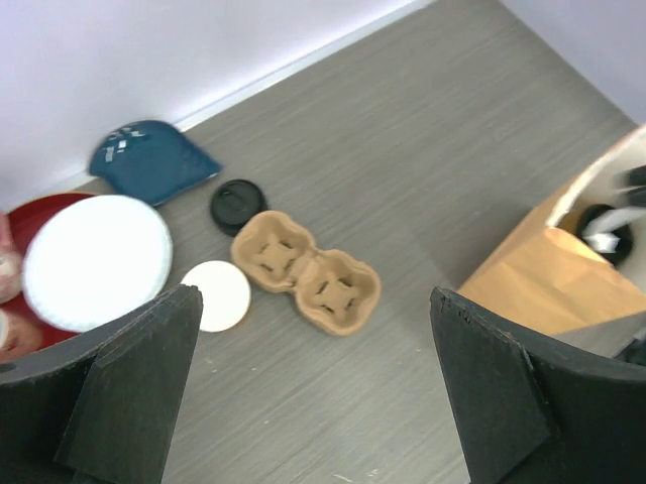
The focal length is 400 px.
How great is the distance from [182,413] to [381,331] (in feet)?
0.996

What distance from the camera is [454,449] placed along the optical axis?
0.537 meters

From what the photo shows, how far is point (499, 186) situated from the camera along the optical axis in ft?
2.224

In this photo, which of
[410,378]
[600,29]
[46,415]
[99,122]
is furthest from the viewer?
[600,29]

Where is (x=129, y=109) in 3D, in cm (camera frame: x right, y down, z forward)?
(-31.9, -22.1, 64.5)

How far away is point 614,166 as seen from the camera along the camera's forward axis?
47.2cm

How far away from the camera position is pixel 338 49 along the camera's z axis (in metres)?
0.775

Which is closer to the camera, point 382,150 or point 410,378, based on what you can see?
point 410,378

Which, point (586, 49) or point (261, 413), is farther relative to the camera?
point (586, 49)

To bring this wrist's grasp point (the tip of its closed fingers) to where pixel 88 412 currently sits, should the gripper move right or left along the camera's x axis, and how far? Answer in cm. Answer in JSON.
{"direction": "left", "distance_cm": 4.3}

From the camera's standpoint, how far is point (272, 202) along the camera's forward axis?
657mm

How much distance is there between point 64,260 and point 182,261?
6.60 inches

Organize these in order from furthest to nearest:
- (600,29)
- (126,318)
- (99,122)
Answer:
1. (600,29)
2. (99,122)
3. (126,318)

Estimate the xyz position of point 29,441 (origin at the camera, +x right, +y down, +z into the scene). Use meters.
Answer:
(-0.047, 0.031, 0.062)

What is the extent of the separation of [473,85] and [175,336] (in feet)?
2.573

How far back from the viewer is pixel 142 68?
60.0cm

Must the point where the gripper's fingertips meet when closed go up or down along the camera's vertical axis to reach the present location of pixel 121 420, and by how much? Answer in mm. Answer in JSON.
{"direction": "down", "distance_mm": 22}

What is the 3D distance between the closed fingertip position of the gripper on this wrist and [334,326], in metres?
0.387

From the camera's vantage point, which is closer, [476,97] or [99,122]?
[99,122]

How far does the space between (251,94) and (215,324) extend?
450 mm

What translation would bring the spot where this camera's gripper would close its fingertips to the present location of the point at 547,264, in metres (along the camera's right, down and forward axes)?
(0.230, 0.003, 0.249)

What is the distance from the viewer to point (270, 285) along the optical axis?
54.4 cm

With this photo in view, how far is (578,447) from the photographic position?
66mm

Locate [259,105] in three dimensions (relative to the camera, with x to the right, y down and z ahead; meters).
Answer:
(-0.117, -0.254, 0.725)

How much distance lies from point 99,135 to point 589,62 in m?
0.915

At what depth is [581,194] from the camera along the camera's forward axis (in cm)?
52.4

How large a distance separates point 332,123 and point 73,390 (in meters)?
0.689
